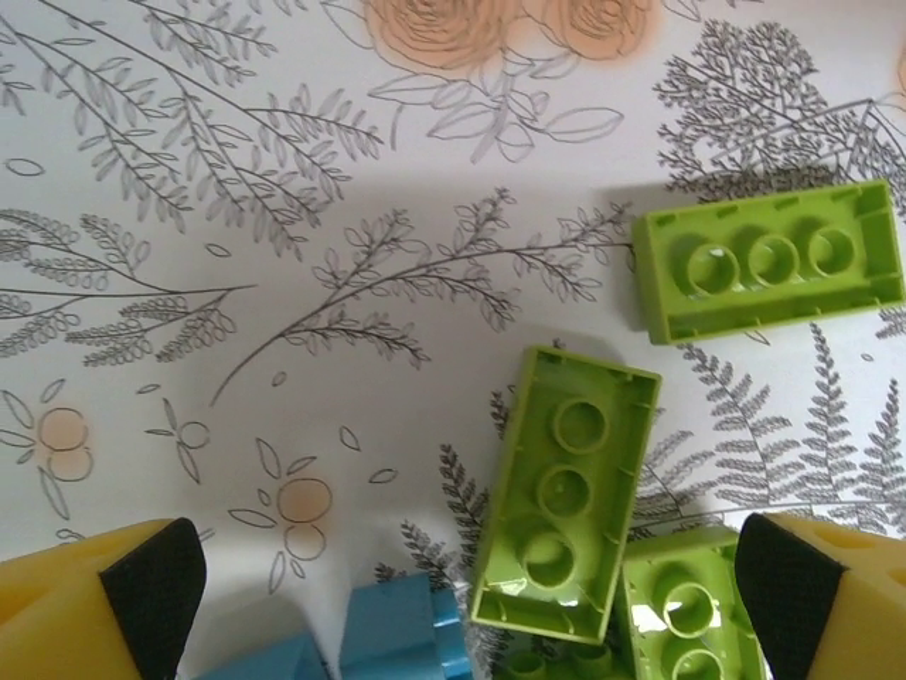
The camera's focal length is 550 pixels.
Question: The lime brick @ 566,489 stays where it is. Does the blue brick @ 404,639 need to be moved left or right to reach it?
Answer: Right.

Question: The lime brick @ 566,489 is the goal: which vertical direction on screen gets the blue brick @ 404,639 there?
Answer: Up.

